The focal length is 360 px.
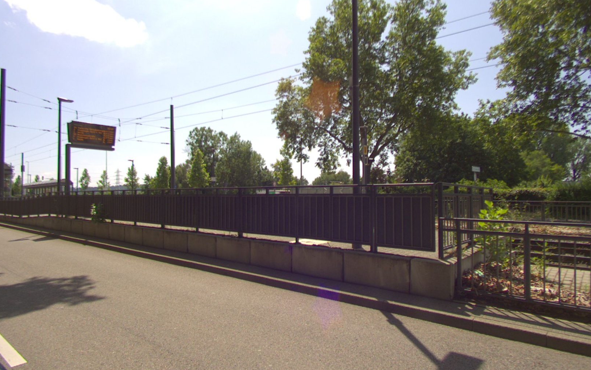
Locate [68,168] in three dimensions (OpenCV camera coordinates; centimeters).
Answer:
(-857, -60, 1342)

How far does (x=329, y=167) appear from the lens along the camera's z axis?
37.1 metres

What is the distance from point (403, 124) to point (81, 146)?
24.0 m

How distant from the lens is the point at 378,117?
29.6 m

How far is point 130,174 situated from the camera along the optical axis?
243 feet

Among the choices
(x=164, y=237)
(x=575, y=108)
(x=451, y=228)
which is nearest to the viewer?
(x=451, y=228)

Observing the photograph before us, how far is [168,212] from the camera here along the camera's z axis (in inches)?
344

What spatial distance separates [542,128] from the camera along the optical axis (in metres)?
25.0

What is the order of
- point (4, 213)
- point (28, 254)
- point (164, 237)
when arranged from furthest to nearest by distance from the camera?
point (4, 213) → point (28, 254) → point (164, 237)

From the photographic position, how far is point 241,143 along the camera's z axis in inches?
3065

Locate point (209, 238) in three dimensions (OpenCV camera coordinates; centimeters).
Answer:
(-175, 106, 732)

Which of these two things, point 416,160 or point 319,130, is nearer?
point 319,130

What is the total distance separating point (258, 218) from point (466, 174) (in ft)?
181

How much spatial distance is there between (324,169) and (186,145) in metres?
47.8

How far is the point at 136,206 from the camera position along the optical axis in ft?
31.5

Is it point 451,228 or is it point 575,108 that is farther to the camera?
point 575,108

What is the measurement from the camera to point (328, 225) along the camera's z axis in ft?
18.7

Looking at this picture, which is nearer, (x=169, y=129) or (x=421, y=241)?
(x=421, y=241)

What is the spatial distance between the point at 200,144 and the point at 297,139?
47.9 m

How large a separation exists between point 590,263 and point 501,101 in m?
19.1

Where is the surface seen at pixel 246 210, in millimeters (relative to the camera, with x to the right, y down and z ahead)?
(-926, 480, 6897)

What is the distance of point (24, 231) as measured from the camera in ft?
46.0

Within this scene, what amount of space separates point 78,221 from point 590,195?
1099 inches
